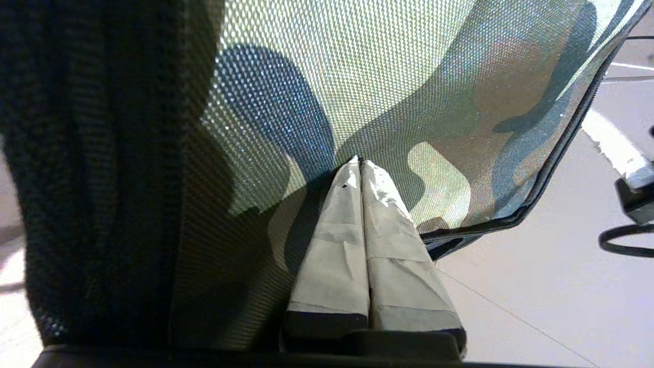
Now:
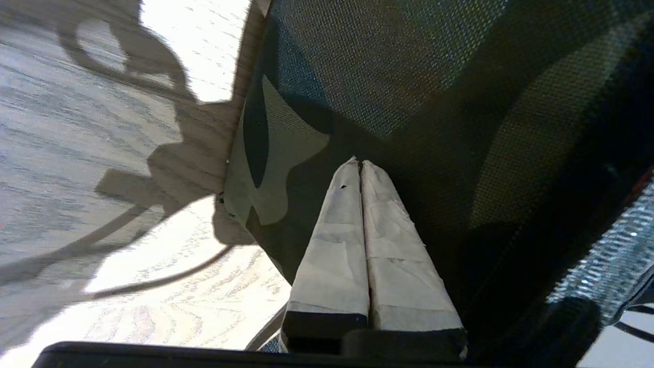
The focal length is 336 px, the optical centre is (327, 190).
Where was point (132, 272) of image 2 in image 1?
out of view
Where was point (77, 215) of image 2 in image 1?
out of view
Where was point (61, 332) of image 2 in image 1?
out of view
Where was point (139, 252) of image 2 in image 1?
out of view
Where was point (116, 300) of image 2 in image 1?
out of view
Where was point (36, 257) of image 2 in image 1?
out of view
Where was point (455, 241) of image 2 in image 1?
[192, 90]
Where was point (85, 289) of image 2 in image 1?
out of view
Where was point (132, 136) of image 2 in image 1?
out of view
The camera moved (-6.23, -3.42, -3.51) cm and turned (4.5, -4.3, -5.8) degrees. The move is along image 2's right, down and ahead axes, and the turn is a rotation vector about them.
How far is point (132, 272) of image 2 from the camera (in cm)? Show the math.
Same point in image 1: out of view, so can't triangulate
Depth by eye ≈ 19.8 cm
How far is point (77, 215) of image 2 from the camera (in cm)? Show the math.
Same point in image 1: out of view, so can't triangulate
Depth by eye ≈ 16.8 cm
